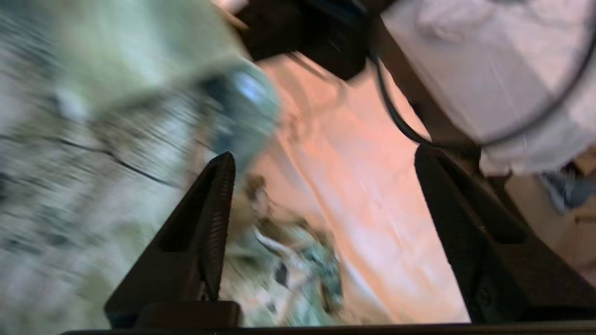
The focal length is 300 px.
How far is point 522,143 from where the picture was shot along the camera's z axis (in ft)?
2.725

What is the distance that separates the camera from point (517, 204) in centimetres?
132.1

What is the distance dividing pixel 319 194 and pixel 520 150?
779 mm

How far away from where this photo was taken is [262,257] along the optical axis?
0.292 m

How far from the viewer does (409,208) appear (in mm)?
388

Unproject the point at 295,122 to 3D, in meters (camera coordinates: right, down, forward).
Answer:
(-0.003, -0.059, 0.375)

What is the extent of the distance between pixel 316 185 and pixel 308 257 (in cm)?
8.8

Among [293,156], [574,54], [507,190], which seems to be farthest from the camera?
[507,190]

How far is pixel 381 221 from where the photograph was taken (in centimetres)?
36.9

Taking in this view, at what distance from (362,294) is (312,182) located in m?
0.134

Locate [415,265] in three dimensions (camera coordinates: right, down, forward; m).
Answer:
(0.142, 0.115, 0.367)

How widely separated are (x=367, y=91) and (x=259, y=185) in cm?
21.4

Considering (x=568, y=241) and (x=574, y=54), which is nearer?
(x=574, y=54)

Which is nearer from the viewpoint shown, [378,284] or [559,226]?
[378,284]

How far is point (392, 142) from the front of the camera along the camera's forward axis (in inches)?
16.29

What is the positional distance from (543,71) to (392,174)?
0.617m

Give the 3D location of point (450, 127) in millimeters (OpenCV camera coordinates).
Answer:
(484, -138, 966)

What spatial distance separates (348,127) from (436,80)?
663 mm

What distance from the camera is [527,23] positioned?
2.368 feet

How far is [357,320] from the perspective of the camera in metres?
0.310

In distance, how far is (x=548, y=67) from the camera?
2.364 ft

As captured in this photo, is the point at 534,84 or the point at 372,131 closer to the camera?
the point at 372,131

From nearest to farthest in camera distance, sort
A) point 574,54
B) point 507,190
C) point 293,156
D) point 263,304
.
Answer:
point 263,304 < point 293,156 < point 574,54 < point 507,190
